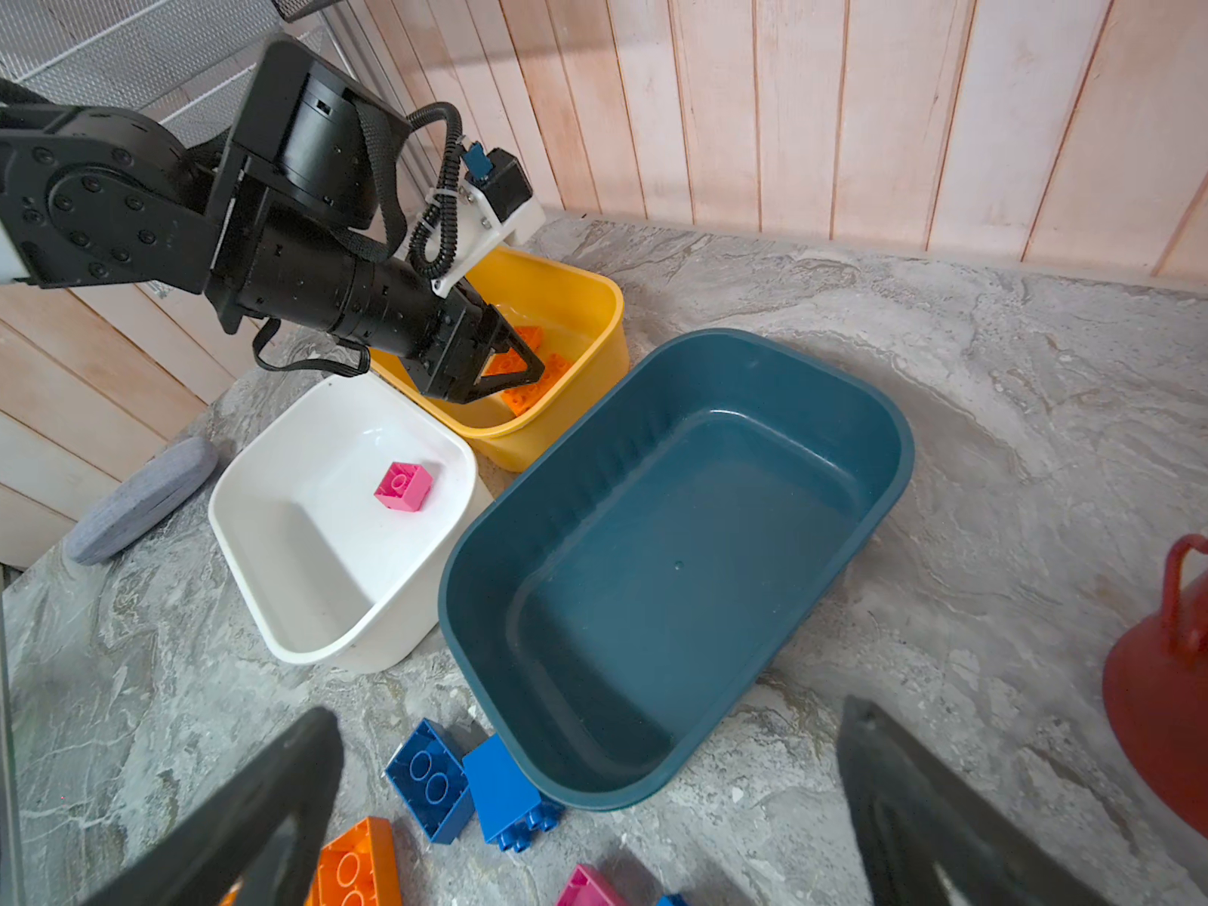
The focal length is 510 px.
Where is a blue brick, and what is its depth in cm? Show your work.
Pixel: (428, 778)
Opposite edges: (407, 741), (464, 826)
Size in the image = sqrt((464 - 407)^2 + (826 - 741)^2) = 102 px
Actual size ≈ 5.3 cm
Depth = focal length * actual size / size in the image = 510 * 5.3 / 102 = 26.5 cm
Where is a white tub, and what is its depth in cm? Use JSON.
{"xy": [337, 564], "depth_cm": 41.1}
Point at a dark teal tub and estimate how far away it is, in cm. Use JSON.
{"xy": [639, 574], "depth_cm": 31.4}
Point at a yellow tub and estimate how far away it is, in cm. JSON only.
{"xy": [538, 291], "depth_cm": 47.7}
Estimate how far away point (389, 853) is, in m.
0.27
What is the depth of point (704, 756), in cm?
25.3
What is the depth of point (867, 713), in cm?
8.7
